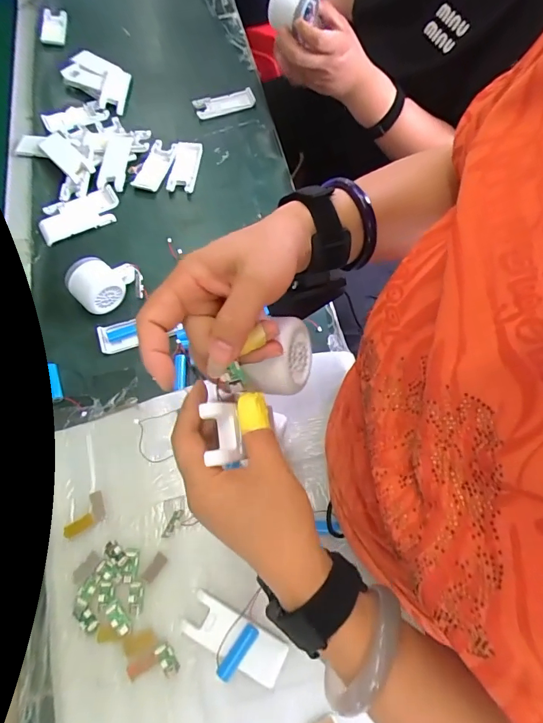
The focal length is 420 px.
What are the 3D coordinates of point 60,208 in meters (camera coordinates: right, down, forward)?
(-0.318, -0.231, 0.641)

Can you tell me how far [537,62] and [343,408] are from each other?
0.270 m

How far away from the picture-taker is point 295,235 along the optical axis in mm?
279

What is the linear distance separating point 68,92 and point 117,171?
25.8 centimetres

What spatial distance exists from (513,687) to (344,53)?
2.340 feet

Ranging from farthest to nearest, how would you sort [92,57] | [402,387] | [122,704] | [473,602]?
[92,57], [122,704], [402,387], [473,602]

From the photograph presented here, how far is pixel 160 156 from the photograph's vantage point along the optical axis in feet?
2.282

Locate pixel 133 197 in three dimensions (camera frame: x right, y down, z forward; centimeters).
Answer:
(-21.6, -25.6, 66.5)

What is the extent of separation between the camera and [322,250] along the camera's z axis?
31.1 centimetres

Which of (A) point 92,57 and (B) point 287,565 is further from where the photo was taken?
(A) point 92,57

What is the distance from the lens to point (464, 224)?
20.2cm

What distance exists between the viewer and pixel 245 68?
2.629 feet

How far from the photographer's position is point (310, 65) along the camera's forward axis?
603 mm

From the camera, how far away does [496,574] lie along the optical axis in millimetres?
185

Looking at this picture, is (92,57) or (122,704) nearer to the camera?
(122,704)

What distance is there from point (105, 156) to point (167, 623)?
2.192 ft

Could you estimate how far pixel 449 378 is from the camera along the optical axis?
0.659 ft

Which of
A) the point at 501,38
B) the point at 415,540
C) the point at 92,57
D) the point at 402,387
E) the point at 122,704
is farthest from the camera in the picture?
the point at 92,57

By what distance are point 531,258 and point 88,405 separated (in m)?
0.492

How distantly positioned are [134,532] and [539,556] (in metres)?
0.391

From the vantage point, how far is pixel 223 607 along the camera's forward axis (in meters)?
0.421

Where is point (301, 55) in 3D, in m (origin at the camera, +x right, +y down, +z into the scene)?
(0.042, -0.423, 0.586)

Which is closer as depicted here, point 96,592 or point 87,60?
point 96,592
